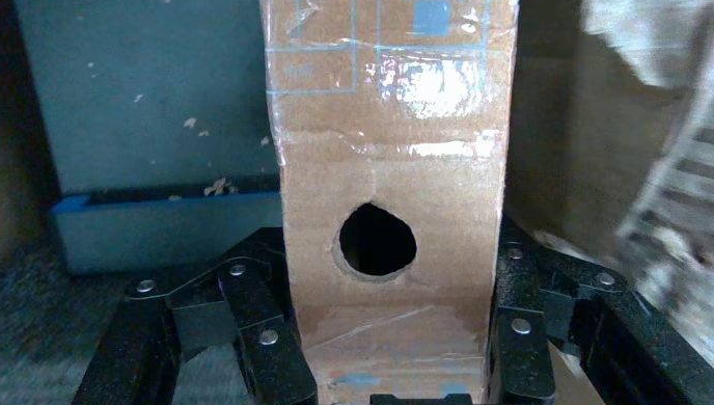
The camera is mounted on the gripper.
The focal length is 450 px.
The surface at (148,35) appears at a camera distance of 30.3 cm.
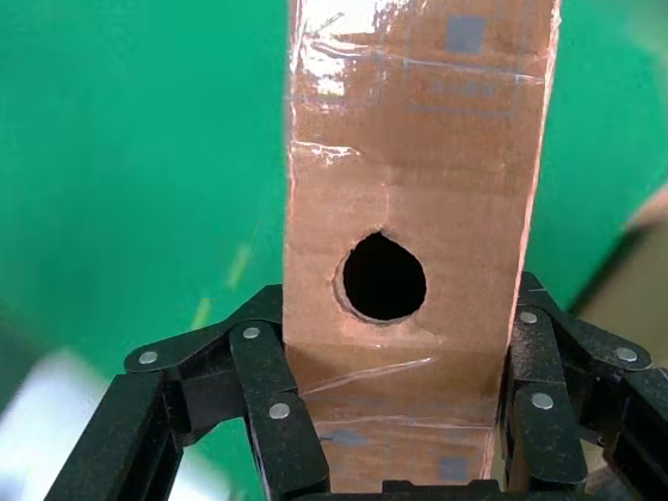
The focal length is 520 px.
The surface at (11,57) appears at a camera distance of 54.9 cm.
